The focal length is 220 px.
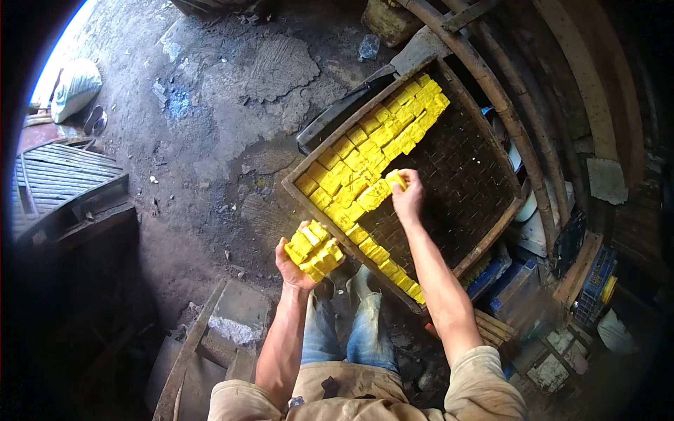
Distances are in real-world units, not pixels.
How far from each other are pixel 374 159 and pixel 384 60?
746 mm

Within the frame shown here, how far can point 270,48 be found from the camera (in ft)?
2.568

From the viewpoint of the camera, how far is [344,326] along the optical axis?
49.56 inches

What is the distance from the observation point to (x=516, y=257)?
3.565 feet

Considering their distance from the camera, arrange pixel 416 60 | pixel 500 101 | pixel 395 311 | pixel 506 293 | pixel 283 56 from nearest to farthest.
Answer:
pixel 500 101 < pixel 416 60 < pixel 283 56 < pixel 506 293 < pixel 395 311

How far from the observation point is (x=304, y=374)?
0.420m

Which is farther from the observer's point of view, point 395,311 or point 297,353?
point 395,311

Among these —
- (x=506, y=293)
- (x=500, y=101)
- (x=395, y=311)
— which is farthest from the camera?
(x=395, y=311)

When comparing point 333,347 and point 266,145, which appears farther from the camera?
point 266,145

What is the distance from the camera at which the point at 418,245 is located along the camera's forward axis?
0.413 metres

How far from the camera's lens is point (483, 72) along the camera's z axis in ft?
1.365

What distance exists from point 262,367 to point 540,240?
3.802ft

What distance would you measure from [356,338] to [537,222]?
3.385 feet

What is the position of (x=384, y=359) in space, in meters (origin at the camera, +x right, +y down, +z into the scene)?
(0.113, 0.423, 0.510)

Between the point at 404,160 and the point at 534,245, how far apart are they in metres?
0.830

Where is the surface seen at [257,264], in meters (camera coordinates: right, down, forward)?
(-0.467, 0.275, 1.071)

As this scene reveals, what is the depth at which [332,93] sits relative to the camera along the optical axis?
3.020 feet

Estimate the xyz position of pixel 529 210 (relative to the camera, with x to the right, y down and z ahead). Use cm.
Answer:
(96.4, -1.1, 82.3)

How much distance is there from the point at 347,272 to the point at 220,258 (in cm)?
70.1

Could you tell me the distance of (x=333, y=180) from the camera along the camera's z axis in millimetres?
530

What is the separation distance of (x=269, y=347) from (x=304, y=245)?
8.43 inches

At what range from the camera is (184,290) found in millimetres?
951

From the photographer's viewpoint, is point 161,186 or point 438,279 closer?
point 438,279
